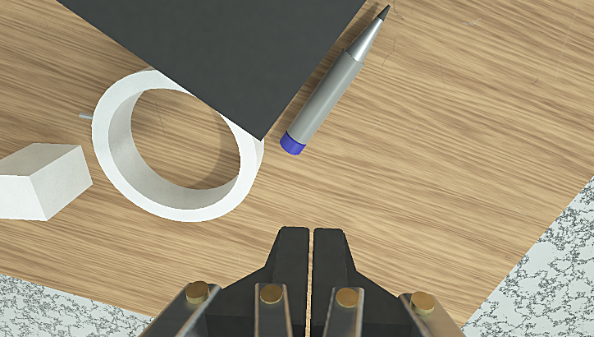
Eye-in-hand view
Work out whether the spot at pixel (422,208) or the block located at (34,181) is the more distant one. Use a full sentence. As for the spot at pixel (422,208) and the block located at (34,181), the farther away is the spot at pixel (422,208).
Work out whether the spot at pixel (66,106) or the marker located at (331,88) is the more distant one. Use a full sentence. As for the spot at pixel (66,106) and the marker located at (331,88), the farther away is the spot at pixel (66,106).
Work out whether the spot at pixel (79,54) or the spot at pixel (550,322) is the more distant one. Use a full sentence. As for the spot at pixel (79,54) and the spot at pixel (550,322), the farther away is the spot at pixel (550,322).
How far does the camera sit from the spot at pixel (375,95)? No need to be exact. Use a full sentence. From the viewpoint of this photo, the spot at pixel (375,95) is 19 cm away.
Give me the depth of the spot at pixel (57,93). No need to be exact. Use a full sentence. In camera coordinates, the spot at pixel (57,93) has a depth of 21 cm.
